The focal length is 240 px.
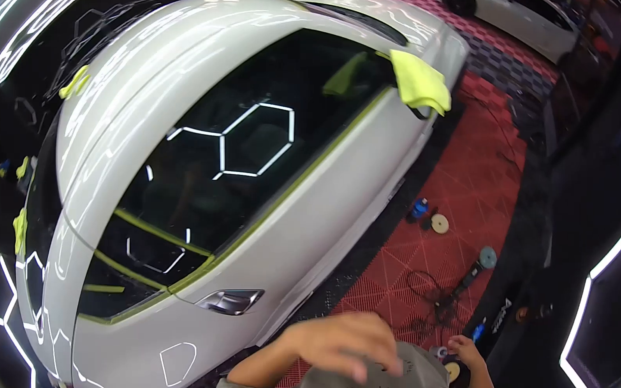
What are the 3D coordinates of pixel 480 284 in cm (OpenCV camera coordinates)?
(110.7, 59.9, 118.7)

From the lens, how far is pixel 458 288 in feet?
3.90

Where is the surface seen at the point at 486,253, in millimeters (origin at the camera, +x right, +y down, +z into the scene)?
(1078, 371, 1145)

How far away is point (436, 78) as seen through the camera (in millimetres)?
588

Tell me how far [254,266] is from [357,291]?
3.078 feet

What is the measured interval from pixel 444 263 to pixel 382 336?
4.584ft

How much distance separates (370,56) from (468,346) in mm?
966

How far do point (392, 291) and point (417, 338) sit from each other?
36.4 centimetres

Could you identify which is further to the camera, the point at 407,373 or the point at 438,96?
the point at 438,96

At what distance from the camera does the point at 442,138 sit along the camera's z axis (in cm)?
174.3

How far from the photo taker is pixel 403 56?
0.61 metres

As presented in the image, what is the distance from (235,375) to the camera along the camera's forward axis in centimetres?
30.4

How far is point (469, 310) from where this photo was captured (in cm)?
115.0

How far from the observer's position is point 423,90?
1.893 ft

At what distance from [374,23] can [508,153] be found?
1.72 metres

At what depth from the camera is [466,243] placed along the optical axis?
4.454 feet

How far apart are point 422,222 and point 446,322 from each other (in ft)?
2.29

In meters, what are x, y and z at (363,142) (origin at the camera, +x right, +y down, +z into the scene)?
(0.168, -0.163, 0.733)

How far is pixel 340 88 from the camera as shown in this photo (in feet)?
2.59
